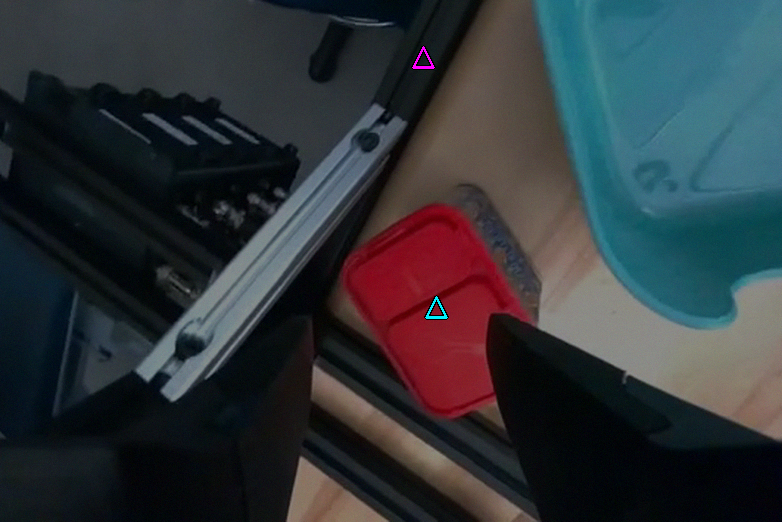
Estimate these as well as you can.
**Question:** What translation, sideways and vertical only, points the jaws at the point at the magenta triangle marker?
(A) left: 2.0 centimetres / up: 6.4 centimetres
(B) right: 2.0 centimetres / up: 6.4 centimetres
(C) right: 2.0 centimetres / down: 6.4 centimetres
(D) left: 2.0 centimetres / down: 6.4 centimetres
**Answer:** (B) right: 2.0 centimetres / up: 6.4 centimetres

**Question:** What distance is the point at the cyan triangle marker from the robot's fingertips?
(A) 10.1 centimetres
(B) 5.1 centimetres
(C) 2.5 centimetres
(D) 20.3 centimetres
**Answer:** (B) 5.1 centimetres

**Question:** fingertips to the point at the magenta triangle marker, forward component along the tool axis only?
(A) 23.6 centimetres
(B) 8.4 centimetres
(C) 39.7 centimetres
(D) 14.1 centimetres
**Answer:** (D) 14.1 centimetres

